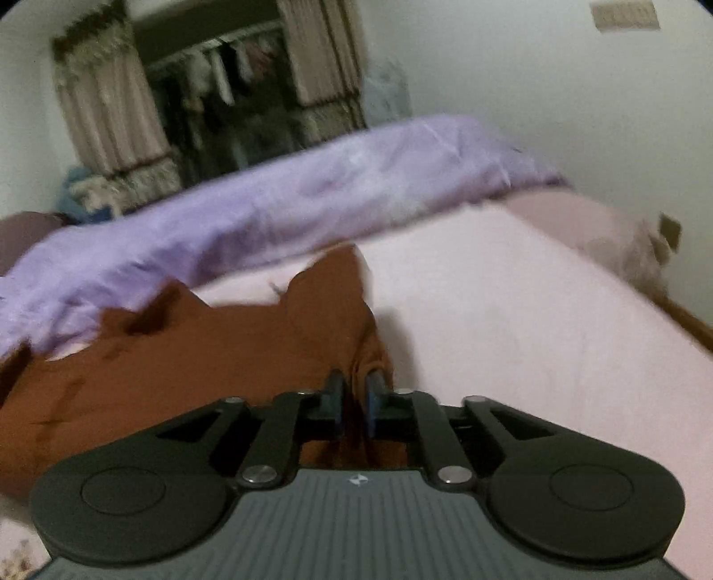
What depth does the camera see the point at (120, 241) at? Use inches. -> 26.7 in
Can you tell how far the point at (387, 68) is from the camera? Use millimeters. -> 1936 mm
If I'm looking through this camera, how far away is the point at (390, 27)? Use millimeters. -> 1713 mm
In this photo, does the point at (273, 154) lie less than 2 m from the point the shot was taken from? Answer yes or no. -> no
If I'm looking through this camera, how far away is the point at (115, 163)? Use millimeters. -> 1807 mm
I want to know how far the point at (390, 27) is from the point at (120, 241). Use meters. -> 2.162 m
